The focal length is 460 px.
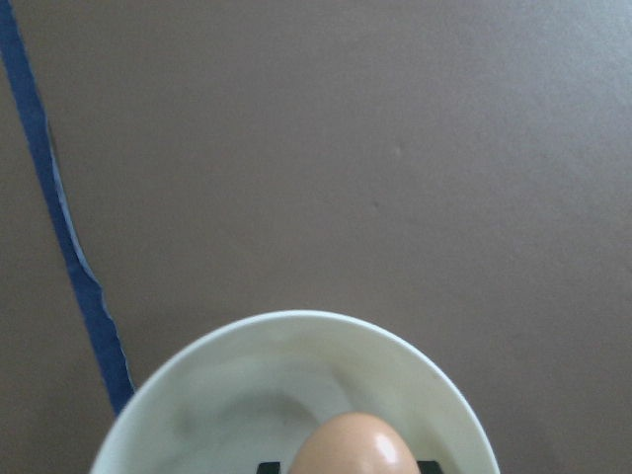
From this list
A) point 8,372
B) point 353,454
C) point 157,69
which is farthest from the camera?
point 157,69

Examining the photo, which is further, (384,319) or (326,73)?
(326,73)

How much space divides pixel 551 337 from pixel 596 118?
0.374 ft

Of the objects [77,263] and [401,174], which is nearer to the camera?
[77,263]

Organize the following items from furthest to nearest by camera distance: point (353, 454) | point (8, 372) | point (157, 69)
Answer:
1. point (157, 69)
2. point (8, 372)
3. point (353, 454)

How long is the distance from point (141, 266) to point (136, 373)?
0.040m

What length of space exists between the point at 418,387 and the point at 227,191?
0.106 m

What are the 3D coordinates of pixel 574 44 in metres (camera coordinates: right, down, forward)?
(0.133, -0.101, 0.237)

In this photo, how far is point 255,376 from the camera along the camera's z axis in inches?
6.65

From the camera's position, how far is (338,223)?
0.196 m

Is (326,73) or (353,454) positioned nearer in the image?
(353,454)

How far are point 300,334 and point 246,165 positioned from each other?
0.258 ft

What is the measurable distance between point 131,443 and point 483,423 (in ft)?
0.437

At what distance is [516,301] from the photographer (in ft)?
0.655

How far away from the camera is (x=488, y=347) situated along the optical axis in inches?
7.61

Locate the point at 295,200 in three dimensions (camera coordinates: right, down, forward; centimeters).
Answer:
(-0.9, -1.6, 19.5)

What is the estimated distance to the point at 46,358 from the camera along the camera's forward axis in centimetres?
16.7

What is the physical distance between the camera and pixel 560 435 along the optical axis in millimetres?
189

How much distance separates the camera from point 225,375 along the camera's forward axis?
0.164 m

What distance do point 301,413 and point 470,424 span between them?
6.2cm

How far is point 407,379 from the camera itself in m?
0.157

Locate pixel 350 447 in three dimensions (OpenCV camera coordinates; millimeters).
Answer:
(11, 66, 145)

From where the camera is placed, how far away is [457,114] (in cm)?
21.7
